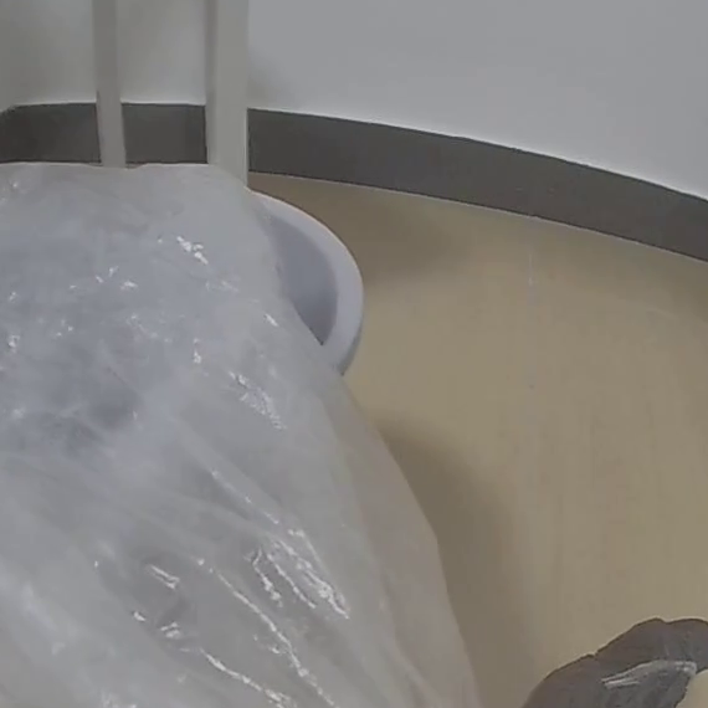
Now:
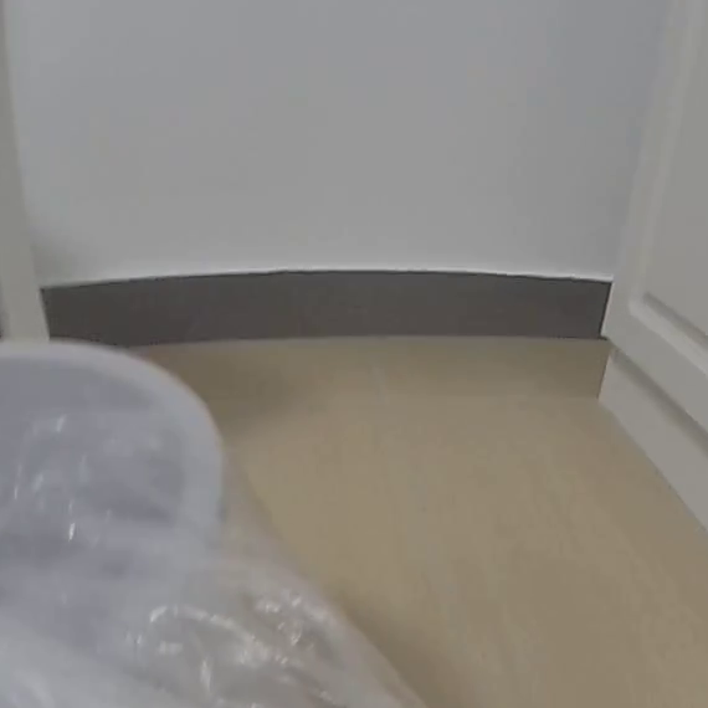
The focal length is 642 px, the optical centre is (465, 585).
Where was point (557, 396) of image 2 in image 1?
[687, 317]
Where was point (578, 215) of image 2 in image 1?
out of view
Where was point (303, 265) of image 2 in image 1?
[487, 139]
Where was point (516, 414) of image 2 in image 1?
[645, 325]
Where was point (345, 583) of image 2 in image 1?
[448, 429]
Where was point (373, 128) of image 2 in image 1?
[579, 27]
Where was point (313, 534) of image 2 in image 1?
[433, 383]
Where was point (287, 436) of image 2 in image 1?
[434, 293]
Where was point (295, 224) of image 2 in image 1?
[487, 99]
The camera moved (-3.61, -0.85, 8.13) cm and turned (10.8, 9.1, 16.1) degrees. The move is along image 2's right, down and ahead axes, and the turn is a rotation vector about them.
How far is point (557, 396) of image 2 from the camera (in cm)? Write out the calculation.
Match in image 1: (687, 317)
Lens distortion: too large to triangulate
Depth ≈ 76.2 cm
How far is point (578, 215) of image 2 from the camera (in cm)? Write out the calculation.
Match in image 1: out of view, so can't triangulate
Depth ≈ 79.1 cm
